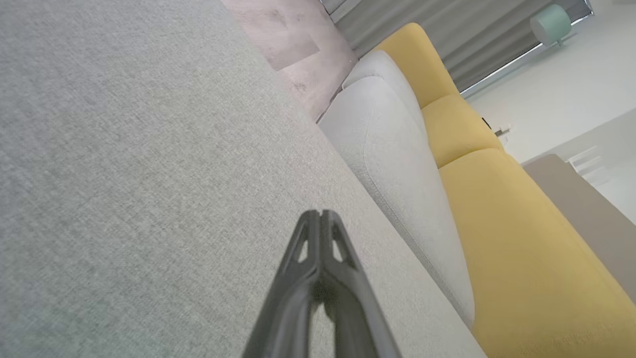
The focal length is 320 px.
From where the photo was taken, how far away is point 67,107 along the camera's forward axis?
0.474 ft

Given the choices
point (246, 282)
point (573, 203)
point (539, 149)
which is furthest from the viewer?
point (539, 149)

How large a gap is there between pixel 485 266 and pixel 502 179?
0.48 m

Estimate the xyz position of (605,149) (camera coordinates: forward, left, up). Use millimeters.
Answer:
(1669, -1527, 157)

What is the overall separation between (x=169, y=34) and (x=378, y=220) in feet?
0.98

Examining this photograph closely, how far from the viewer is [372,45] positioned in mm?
3376

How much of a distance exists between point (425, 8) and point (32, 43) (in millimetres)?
3605

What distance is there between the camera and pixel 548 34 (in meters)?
2.60

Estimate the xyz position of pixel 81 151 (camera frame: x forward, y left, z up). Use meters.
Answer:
(0.139, 0.104, 0.012)

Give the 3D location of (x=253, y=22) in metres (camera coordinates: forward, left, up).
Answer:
(1.487, 0.290, 0.708)

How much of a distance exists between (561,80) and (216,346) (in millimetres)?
2890

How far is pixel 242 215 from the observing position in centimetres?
20.1

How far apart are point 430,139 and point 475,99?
133.1 centimetres

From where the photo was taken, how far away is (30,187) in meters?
0.12

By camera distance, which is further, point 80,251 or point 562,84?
point 562,84

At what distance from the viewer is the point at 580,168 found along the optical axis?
1652mm

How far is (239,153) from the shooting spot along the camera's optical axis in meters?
0.23

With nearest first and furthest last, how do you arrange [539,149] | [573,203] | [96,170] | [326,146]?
[96,170], [326,146], [573,203], [539,149]

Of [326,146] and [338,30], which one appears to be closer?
[326,146]

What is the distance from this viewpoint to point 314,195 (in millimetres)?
291

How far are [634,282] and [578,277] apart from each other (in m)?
0.39

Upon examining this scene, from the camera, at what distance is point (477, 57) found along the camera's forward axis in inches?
127.97

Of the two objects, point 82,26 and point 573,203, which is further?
point 573,203
